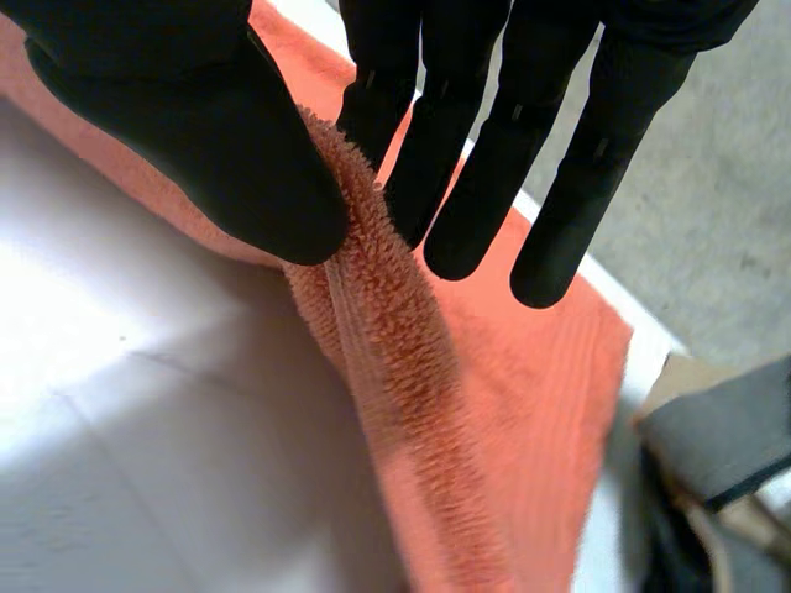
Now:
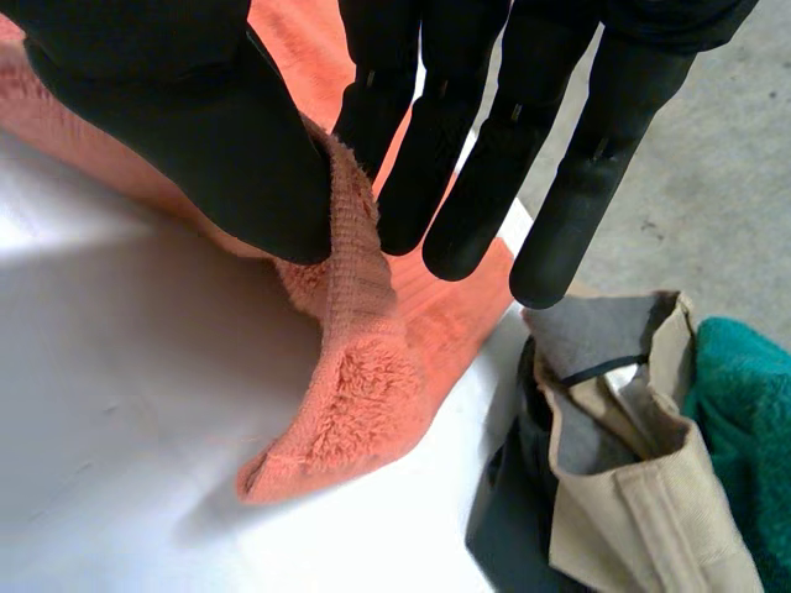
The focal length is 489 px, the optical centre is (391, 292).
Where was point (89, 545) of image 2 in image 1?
out of view
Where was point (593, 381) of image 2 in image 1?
[744, 502]
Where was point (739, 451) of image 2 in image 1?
out of view
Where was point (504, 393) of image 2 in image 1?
[628, 505]
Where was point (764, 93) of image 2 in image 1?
out of view
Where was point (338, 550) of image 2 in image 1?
out of view
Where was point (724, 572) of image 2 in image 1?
out of view
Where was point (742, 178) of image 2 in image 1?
out of view
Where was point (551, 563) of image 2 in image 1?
out of view
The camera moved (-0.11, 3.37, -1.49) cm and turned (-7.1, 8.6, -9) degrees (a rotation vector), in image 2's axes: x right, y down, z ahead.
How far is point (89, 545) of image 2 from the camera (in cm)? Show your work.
Match in image 1: out of view, so can't triangulate
Depth: about 11.6 cm
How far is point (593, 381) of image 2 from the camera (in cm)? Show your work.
Match in image 1: (744, 502)
Lens distortion: small
Corrected for the turn = (744, 502) rotated by (7.1, -8.6, 9) degrees = (603, 460)
Shift in y = 460 - 381 = 79 px
Pixels from centre = 460 - 292 = 168 px
Depth = (focal length * move down - pixels from centre * move ahead) / shift = (489 * 3.37 - 168 * (-1.49)) / 79 = (1647.93 - (-250.32)) / 79 = 1898.25 / 79 = 24.0 cm
